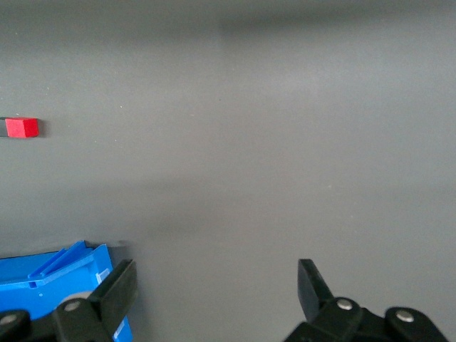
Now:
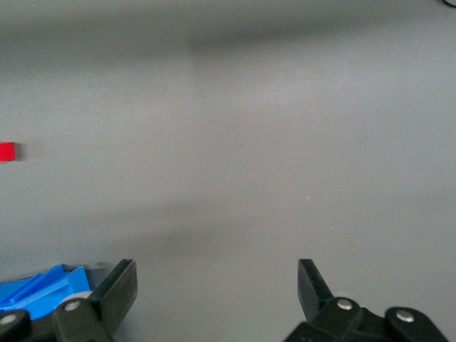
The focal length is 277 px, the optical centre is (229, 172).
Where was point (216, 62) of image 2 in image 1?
[247, 44]
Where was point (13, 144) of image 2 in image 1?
[36, 120]
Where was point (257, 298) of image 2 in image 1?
[273, 281]
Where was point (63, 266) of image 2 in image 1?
[85, 242]
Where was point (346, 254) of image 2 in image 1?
[363, 242]
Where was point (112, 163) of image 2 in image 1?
[136, 144]
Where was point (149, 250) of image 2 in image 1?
[170, 231]
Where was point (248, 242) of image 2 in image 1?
[268, 227]
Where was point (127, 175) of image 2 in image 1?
[151, 156]
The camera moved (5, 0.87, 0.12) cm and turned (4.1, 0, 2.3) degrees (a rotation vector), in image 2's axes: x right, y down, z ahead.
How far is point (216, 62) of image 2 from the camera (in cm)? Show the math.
Match in image 1: (247, 44)
Lens distortion: small
Without the rotation = (247, 44) rotated by (-4.1, 0, -2.3) degrees = (242, 67)
Shift in x = 242 - 216 = 26 px
Pixels from centre = 242 - 229 = 13 px
Depth = (focal length * move right - pixels from centre * move ahead) / shift = (277 * 5 - 13 * 0.12) / 26 = (1385 - 1.56) / 26 = 1383.44 / 26 = 53.2 cm
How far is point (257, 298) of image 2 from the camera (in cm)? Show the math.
Match in image 1: (273, 281)
Lens distortion: small
Without the rotation = (273, 281) rotated by (-4.1, 0, -2.3) degrees = (279, 303)
Shift in x = 279 - 257 = 22 px
Pixels from centre = 279 - 229 = 50 px
Depth = (focal length * move right - pixels from centre * move ahead) / shift = (277 * 5 - 50 * 0.12) / 22 = (1385 - 6) / 22 = 1379 / 22 = 62.7 cm
